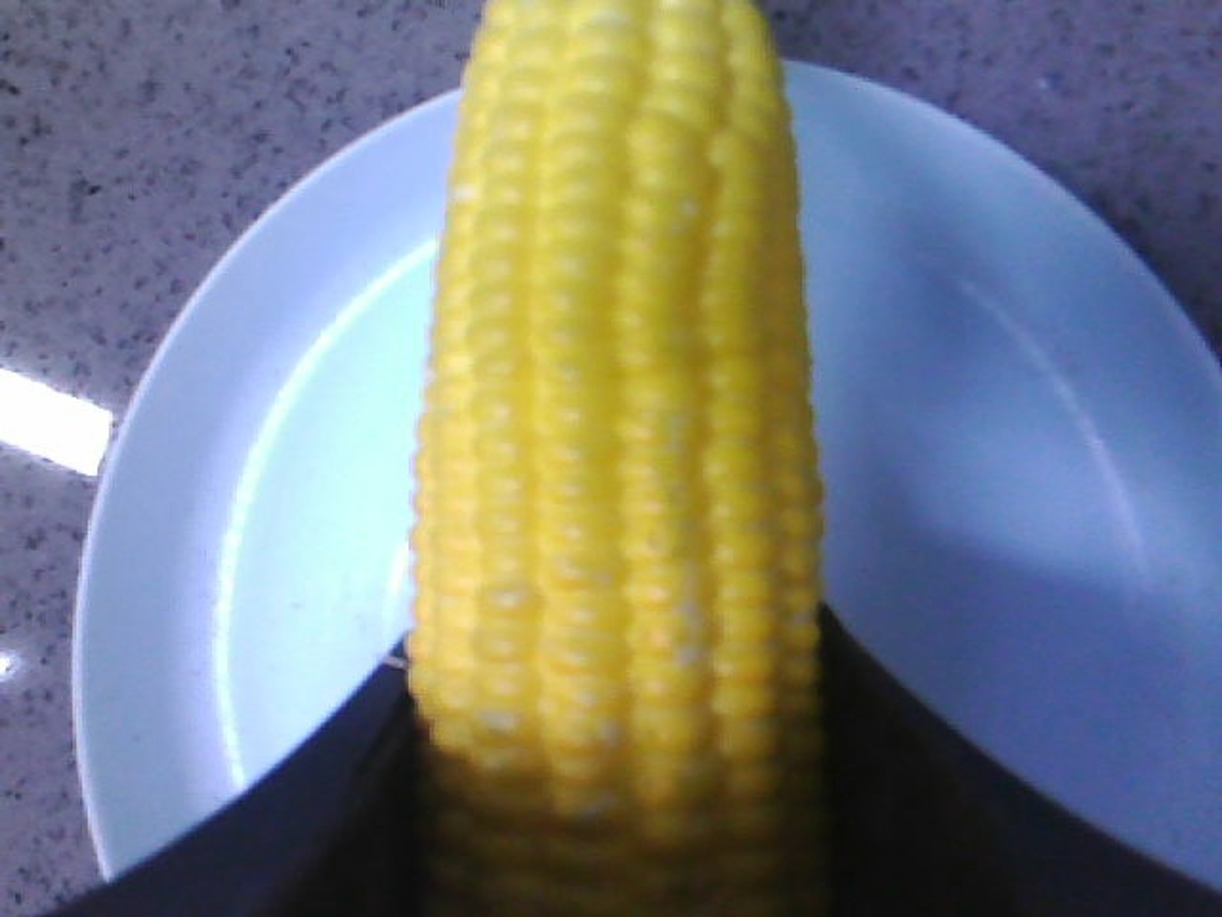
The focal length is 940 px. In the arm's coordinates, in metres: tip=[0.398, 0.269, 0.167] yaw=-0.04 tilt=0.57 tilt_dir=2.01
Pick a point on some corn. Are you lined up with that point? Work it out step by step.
Corn: at (621, 440)
Spot straight below the gripper: (695, 664)
Error right in the picture ≈ 0.008 m (as if seen from straight overhead; perspective puts the point's pixel left of the landing spot)
Error up in the picture ≈ 0.027 m
Picture right, in the arm's axes = (cos(yaw), sin(yaw)) = (cos(-0.04), sin(-0.04)) = (0.999, -0.040)
Picture up, in the arm's axes = (-sin(yaw), cos(yaw)) = (0.040, 0.999)
Move = error right * picture right + error up * picture up = 0.008 * (0.999, -0.040) + 0.027 * (0.040, 0.999) = (0.009, 0.027) m
Goal = tip + move = (0.398, 0.269) + (0.009, 0.027) = (0.407, 0.296) m
Distance to move = sqrt(0.009^2 + 0.027^2) = 0.028 m
Lined up (within 0.02 m)? 0.028 >= 0.02, so no
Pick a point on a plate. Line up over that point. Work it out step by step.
Plate: at (1012, 480)
Spot straight below the gripper: (695, 664)
Error right in the picture ≈ 0.050 m
Error up in the picture ≈ 0.028 m
Picture right, in the arm's axes = (cos(yaw), sin(yaw)) = (cos(-0.04), sin(-0.04)) = (0.999, -0.040)
Picture up, in the arm's axes = (-sin(yaw), cos(yaw)) = (0.040, 0.999)
Move = error right * picture right + error up * picture up = 0.050 * (0.999, -0.040) + 0.028 * (0.040, 0.999) = (0.051, 0.026) m
Goal = tip + move = (0.398, 0.269) + (0.051, 0.026) = (0.449, 0.295) m
Distance to move = sqrt(0.051^2 + 0.026^2) = 0.057 m
Lined up before the move (within 0.02 m)? 0.057 >= 0.02, so no
